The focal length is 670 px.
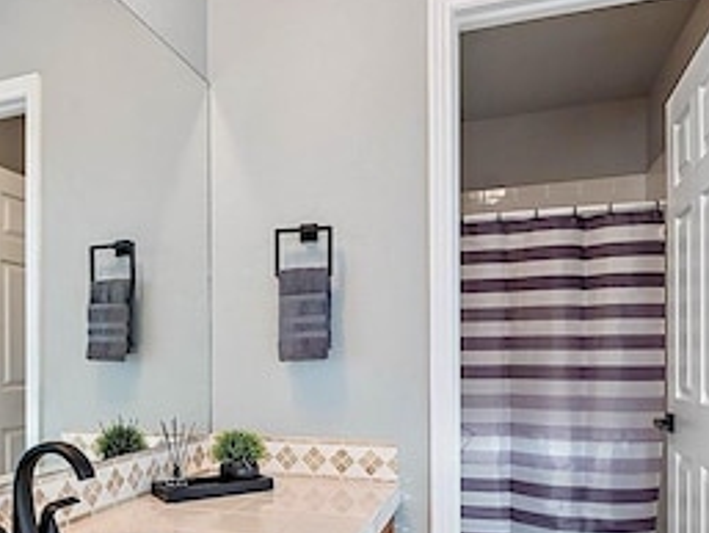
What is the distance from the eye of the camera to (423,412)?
1702 mm

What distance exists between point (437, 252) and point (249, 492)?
29.7 inches

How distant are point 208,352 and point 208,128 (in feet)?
2.11

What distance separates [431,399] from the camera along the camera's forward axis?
5.54ft

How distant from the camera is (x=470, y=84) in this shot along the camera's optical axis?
323 cm

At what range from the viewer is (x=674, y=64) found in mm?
2953

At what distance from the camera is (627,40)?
2.91m

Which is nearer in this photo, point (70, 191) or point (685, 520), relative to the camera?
point (70, 191)

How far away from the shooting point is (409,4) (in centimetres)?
189

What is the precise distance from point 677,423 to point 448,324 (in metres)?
1.04

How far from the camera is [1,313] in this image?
1.25m

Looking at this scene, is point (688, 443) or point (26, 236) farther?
point (688, 443)

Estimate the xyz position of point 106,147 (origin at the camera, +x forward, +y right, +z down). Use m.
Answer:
(1.62, -0.61, -0.27)

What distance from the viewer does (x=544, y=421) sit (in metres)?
3.02

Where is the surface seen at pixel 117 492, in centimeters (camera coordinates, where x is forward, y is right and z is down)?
(144, -56, 53)

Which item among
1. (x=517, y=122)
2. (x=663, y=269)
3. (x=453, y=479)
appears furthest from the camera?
(x=517, y=122)

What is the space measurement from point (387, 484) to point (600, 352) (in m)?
1.66

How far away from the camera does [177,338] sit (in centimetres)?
178

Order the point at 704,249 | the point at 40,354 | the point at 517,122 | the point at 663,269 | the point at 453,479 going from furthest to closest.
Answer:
the point at 517,122, the point at 663,269, the point at 704,249, the point at 453,479, the point at 40,354

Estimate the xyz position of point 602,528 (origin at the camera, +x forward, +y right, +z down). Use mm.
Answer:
(2762, 1009, 1104)

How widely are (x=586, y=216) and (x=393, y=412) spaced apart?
175cm

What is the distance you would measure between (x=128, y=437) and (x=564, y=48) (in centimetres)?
231

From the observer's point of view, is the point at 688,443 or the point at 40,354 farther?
the point at 688,443
